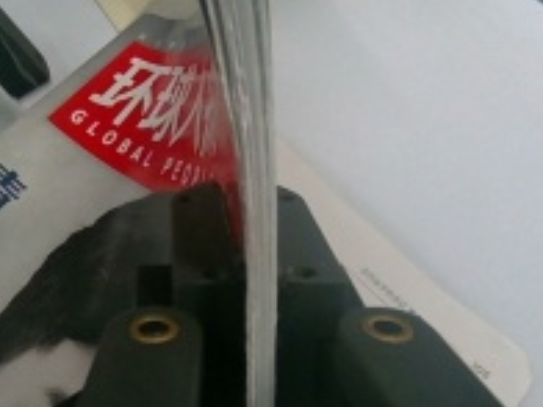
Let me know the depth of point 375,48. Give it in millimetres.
353 mm

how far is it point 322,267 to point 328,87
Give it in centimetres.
25.2 cm

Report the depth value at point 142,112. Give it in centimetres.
21.9 cm

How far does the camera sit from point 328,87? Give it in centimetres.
32.6 cm

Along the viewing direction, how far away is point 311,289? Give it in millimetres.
80 mm

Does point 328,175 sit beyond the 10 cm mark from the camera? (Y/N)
Y

